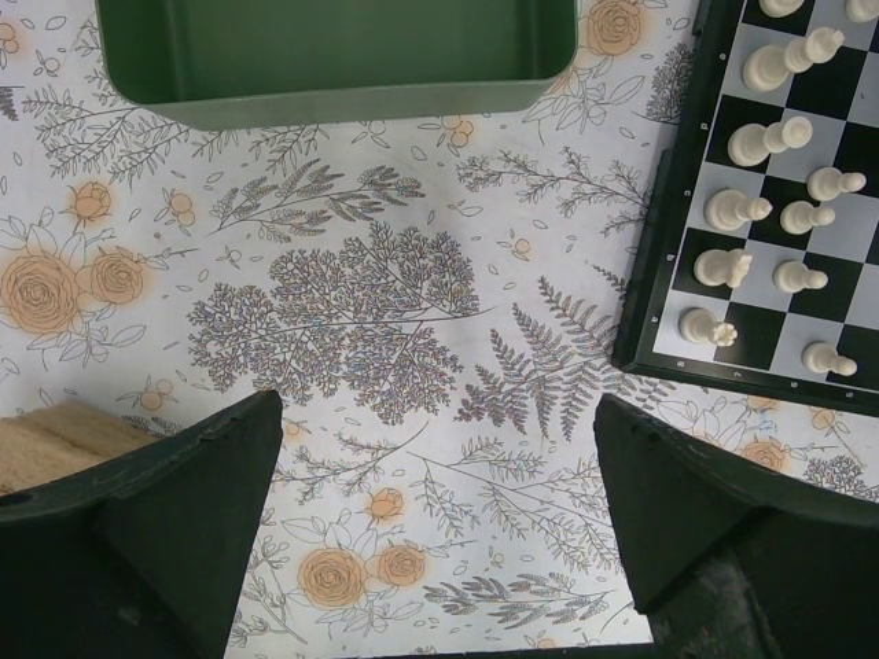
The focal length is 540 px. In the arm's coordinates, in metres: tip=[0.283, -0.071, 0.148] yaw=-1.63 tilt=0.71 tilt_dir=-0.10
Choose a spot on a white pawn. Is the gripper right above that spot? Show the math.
White pawn: pixel (751, 143)
Spot straight below the gripper: (427, 330)
Error right in the image ≈ 0.151 m
Error up in the image ≈ 0.095 m
Image right, in the arm's axes = (cos(yaw), sin(yaw)) = (cos(-1.63), sin(-1.63)) = (-0.059, -0.998)
Image up, in the arm's axes = (-sin(yaw), cos(yaw)) = (0.998, -0.059)
Move = error right * image right + error up * image up = 0.151 * (-0.059, -0.998) + 0.095 * (0.998, -0.059) = (0.086, -0.156) m
Target = tip + move = (0.283, -0.071) + (0.086, -0.156) = (0.369, -0.227) m
Length of the move = sqrt(0.086^2 + (-0.156)^2) = 0.178 m
Lined up (within 0.02 m)? 0.178 >= 0.02, so no
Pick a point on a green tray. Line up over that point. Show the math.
Green tray: pixel (214, 65)
Spot straight below the gripper: (427, 330)
Error right in the image ≈ -0.104 m
Error up in the image ≈ 0.130 m
Image right, in the arm's axes = (cos(yaw), sin(yaw)) = (cos(-1.63), sin(-1.63)) = (-0.059, -0.998)
Image up, in the arm's axes = (-sin(yaw), cos(yaw)) = (0.998, -0.059)
Move = error right * image right + error up * image up = -0.104 * (-0.059, -0.998) + 0.130 * (0.998, -0.059) = (0.136, 0.096) m
Target = tip + move = (0.283, -0.071) + (0.136, 0.096) = (0.419, 0.025) m
Length of the move = sqrt(0.136^2 + 0.096^2) = 0.166 m
Lined up before moving (within 0.02 m)? 0.166 >= 0.02, so no
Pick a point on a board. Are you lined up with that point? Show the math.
Board: pixel (834, 95)
Spot straight below the gripper: (427, 330)
Error right in the image ≈ 0.193 m
Error up in the image ≈ 0.120 m
Image right, in the arm's axes = (cos(yaw), sin(yaw)) = (cos(-1.63), sin(-1.63)) = (-0.059, -0.998)
Image up, in the arm's axes = (-sin(yaw), cos(yaw)) = (0.998, -0.059)
Move = error right * image right + error up * image up = 0.193 * (-0.059, -0.998) + 0.120 * (0.998, -0.059) = (0.108, -0.200) m
Target = tip + move = (0.283, -0.071) + (0.108, -0.200) = (0.391, -0.271) m
Length of the move = sqrt(0.108^2 + (-0.200)^2) = 0.227 m
Lined up (within 0.02 m)? 0.227 >= 0.02, so no
